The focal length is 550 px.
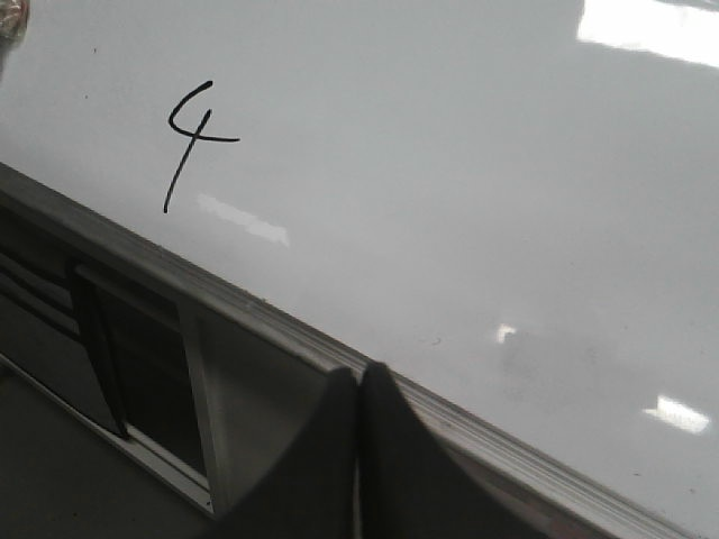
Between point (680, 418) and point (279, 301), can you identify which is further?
point (279, 301)

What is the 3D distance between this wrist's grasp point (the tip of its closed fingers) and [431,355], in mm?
173

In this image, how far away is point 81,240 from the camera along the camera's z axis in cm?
37.8

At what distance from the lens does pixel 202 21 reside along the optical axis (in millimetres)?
359

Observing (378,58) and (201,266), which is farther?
(201,266)

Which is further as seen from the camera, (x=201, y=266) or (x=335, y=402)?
(x=201, y=266)

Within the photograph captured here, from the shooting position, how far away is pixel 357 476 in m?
0.10

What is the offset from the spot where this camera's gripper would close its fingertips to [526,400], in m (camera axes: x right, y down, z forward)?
(0.078, 0.037, 0.150)

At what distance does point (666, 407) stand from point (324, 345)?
0.552 ft

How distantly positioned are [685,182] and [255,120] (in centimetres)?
23.4

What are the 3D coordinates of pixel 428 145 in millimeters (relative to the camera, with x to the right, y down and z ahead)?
(35, -61, 296)

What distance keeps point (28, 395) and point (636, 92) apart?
4.453ft

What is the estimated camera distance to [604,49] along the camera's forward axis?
268 millimetres

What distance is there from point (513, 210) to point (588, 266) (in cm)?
4.4

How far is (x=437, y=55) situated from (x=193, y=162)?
164 mm

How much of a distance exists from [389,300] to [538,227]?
85 mm

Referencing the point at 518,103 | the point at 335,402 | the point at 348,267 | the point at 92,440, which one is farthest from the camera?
the point at 92,440

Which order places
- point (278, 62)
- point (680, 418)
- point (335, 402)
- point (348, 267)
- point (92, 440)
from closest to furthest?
point (335, 402), point (680, 418), point (348, 267), point (278, 62), point (92, 440)

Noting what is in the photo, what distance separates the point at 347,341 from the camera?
11.91 inches

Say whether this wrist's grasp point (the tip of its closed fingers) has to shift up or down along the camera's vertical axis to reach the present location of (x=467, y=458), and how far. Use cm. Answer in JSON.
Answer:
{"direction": "down", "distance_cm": 6.7}

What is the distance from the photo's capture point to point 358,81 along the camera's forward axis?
314 mm

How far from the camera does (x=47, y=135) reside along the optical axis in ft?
1.31

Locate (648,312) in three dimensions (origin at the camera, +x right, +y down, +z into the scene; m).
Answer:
(0.129, 0.025, 0.252)

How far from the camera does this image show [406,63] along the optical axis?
0.30 meters

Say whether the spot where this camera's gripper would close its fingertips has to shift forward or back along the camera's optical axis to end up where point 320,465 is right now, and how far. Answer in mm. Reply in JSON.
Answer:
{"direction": "back", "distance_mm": 41}

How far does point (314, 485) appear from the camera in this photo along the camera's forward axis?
7.1 cm

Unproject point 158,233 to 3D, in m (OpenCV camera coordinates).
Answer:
(-0.132, -0.016, 0.356)
